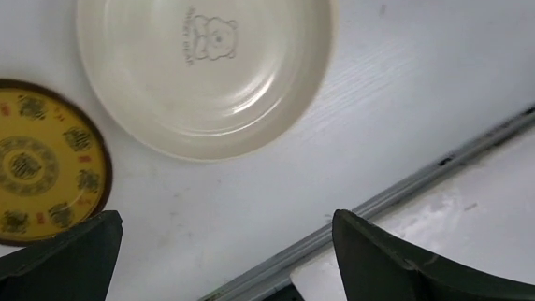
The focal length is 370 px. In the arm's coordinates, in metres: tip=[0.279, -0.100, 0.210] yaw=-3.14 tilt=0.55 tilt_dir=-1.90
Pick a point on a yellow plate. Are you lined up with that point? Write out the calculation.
Yellow plate: at (16, 162)
Going straight down, the gripper lands at: (190, 122)
Gap right in the image ≈ -0.150 m
Gap up in the image ≈ -0.030 m
Image right, in the arm's axes = (cos(yaw), sin(yaw)) = (cos(-3.14), sin(-3.14)) = (-1.000, -0.002)
Image up, in the arm's axes = (-sin(yaw), cos(yaw)) = (0.002, -1.000)
Move = gap right × image right + gap up × image up = -0.150 × (-1.000, -0.002) + (-0.030) × (0.002, -1.000) = (0.150, 0.030) m
Goal = tip + move = (0.279, -0.100) + (0.150, 0.030) = (0.429, -0.070) m
Distance to move = √(0.150² + 0.030²) = 0.153 m
Lined up (within 0.02 m)? 0.153 ≥ 0.02, so no
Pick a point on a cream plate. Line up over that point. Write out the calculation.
Cream plate: at (209, 42)
Going straight down, the gripper lands at: (190, 122)
Gap right in the image ≈ 0.018 m
Gap up in the image ≈ 0.064 m
Image right, in the arm's axes = (cos(yaw), sin(yaw)) = (cos(-3.14), sin(-3.14)) = (-1.000, -0.002)
Image up, in the arm's axes = (-sin(yaw), cos(yaw)) = (0.002, -1.000)
Move = gap right × image right + gap up × image up = 0.018 × (-1.000, -0.002) + 0.064 × (0.002, -1.000) = (-0.018, -0.064) m
Goal = tip + move = (0.279, -0.100) + (-0.018, -0.064) = (0.261, -0.164) m
Distance to move = √((-0.018)² + (-0.064)²) = 0.066 m
Already lined up (within 0.02 m)? 0.066 ≥ 0.02, so no
